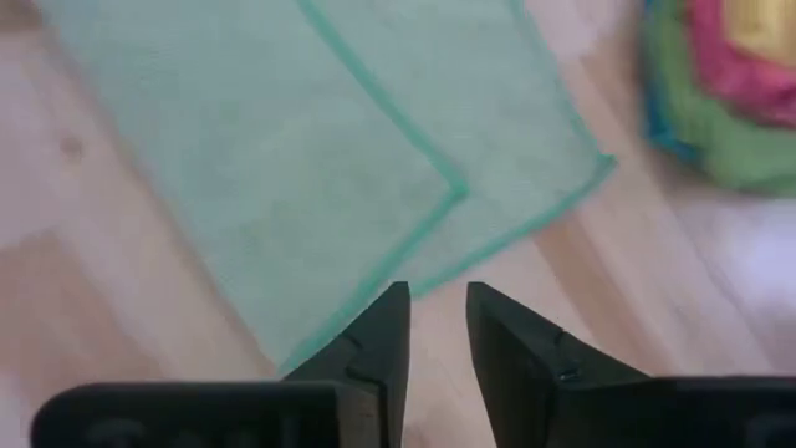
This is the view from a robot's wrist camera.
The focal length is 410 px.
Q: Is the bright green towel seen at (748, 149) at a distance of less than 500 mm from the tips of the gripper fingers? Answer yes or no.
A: Yes.
